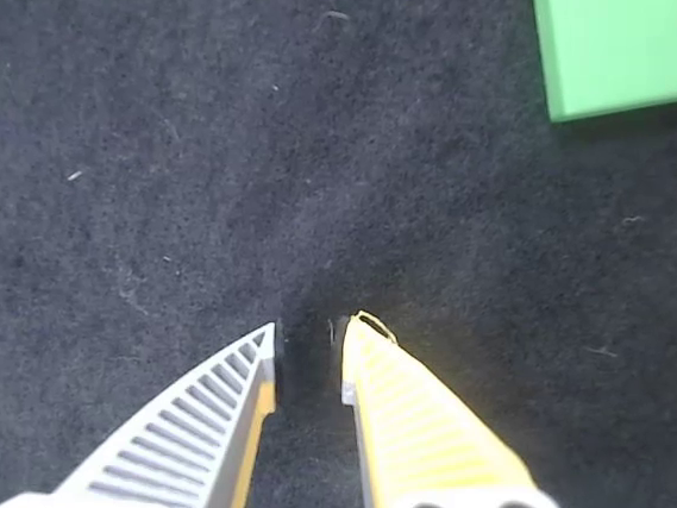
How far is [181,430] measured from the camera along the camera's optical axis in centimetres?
9.0

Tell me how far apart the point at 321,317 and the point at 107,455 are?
2.21 inches

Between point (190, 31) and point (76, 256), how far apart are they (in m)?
0.057

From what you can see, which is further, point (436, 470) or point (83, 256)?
point (83, 256)

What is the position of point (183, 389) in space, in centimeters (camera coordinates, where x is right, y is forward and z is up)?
(-2.9, 9.9, -2.5)

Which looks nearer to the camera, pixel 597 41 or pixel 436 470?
pixel 436 470

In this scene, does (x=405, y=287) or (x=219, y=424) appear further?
(x=405, y=287)

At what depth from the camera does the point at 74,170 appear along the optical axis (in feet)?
0.397

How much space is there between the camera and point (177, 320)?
0.414ft

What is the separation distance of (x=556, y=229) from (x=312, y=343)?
0.200 feet

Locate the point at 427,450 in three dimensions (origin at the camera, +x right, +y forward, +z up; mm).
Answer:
(14, 88, -32)

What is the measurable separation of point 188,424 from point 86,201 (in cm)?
6.0

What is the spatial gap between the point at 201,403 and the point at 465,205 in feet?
0.231

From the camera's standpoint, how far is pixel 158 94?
119mm

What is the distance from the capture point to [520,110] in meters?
0.120

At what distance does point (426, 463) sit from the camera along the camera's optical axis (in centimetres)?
8.6

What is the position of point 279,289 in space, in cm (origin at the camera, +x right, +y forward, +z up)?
(-1.4, 12.5, -0.8)

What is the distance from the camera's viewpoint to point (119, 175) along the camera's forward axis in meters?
0.121

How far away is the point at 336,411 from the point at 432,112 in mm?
72

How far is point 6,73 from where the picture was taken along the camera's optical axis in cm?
11.8

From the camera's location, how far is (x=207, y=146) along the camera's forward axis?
12.0 centimetres
